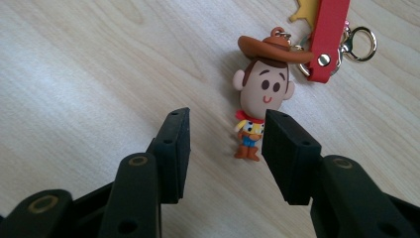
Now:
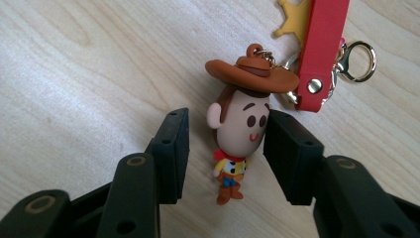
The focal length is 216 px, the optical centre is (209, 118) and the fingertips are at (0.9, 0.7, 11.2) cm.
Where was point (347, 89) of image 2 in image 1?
[351, 67]
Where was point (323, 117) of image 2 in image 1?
[330, 89]
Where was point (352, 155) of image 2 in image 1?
[357, 124]
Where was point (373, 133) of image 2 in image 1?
[375, 106]
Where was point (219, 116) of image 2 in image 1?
[242, 80]
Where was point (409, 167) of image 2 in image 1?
[409, 138]
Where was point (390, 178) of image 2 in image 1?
[392, 147]
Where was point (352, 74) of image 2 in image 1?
[355, 54]
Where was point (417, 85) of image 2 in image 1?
[414, 66]
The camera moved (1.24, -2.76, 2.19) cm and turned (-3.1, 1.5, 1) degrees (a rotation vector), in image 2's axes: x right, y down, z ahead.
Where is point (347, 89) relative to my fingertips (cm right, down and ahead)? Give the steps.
In image 1: (351, 67)
Lens distortion: small
Corrected for the turn = (351, 67) rotated by (3.1, -1.5, -1) degrees = (344, 53)
Shift in y = 53 - 89 = -36 px
Pixels from centre = 53 - 118 = -65 px
Depth = (focal length * move down - pixels from centre * move ahead) / shift = (216 * (-2.76) - (-65) * 2.19) / (-36) = (-596.16 - (-142.35)) / (-36) = -453.81 / (-36) = 12.6 cm
Right of the camera = (x - centre x) * depth / focal length = (347 - 209) * 12.6 / 216 = 8.0 cm
Down from the camera = (y - centre y) * depth / focal length = (89 - 118) * 12.6 / 216 = -1.7 cm
From the fingertips = (right, down, depth) - fingertips = (8.0, -1.7, 12.6) - (0.9, 0.7, 11.2) = (7.1, -2.4, 1.4) cm
If I closed now, would that point be between the fingertips? no
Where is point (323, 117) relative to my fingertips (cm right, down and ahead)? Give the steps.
In image 1: (330, 89)
Lens distortion: small
Corrected for the turn = (330, 89) rotated by (3.1, -1.5, -1) degrees = (323, 75)
Shift in y = 75 - 117 = -42 px
Pixels from centre = 75 - 118 = -43 px
Depth = (focal length * move down - pixels from centre * move ahead) / shift = (216 * (-2.76) - (-43) * 2.19) / (-42) = (-596.16 - (-94.17)) / (-42) = -501.99 / (-42) = 12.0 cm
Right of the camera = (x - centre x) * depth / focal length = (323 - 209) * 12.0 / 216 = 6.3 cm
Down from the camera = (y - centre y) * depth / focal length = (117 - 118) * 12.0 / 216 = -0.1 cm
From the fingertips = (right, down, depth) - fingertips = (6.3, -0.1, 12.0) - (0.9, 0.7, 11.2) = (5.4, -0.8, 0.8) cm
If I closed now, would that point be between the fingertips? no
